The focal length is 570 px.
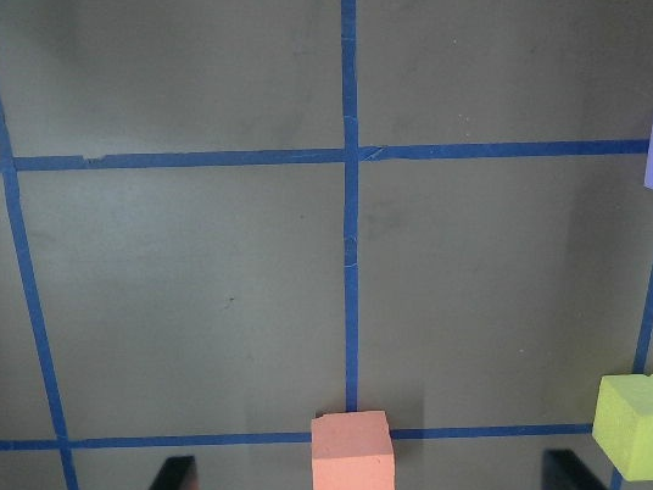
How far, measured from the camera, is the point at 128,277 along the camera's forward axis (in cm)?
42.9

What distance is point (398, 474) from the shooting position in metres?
0.49

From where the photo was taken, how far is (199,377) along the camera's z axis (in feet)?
1.50

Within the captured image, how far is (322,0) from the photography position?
372 mm

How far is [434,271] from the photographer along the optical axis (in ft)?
1.42

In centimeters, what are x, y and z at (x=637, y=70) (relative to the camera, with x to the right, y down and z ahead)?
(21.2, -11.9, 38.9)

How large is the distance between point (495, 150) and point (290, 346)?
8.44 inches

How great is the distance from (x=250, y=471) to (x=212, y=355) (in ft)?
0.38

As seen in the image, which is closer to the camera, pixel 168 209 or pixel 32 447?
pixel 168 209

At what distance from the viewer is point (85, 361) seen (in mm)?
451

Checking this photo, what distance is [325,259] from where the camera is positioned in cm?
42.7

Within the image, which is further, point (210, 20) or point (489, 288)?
point (489, 288)

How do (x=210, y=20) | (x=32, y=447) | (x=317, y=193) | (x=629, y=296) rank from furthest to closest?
(x=32, y=447)
(x=629, y=296)
(x=317, y=193)
(x=210, y=20)

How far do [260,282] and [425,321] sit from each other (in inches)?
5.24

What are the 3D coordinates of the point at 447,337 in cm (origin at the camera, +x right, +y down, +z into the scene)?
(9.6, 7.3, 44.9)

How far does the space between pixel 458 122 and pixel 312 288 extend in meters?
0.16

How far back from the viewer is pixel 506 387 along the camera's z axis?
464mm

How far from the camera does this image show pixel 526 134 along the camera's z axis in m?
0.40

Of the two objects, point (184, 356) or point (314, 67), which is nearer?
point (314, 67)

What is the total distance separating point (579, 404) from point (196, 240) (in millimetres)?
340

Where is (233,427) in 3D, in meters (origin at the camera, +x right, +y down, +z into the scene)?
(-0.078, 0.153, 0.472)

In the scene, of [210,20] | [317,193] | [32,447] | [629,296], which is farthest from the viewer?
[32,447]

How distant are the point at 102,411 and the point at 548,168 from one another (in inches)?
15.70
